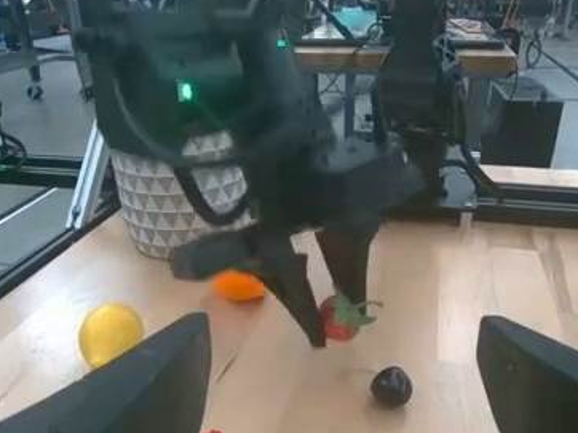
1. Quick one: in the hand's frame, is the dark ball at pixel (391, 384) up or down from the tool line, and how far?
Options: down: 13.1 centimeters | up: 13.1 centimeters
down: 13.1 centimeters
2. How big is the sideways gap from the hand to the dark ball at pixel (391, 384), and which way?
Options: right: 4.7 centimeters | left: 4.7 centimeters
right: 4.7 centimeters
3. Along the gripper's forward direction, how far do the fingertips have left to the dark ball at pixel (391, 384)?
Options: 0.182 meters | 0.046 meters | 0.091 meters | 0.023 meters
0.182 meters
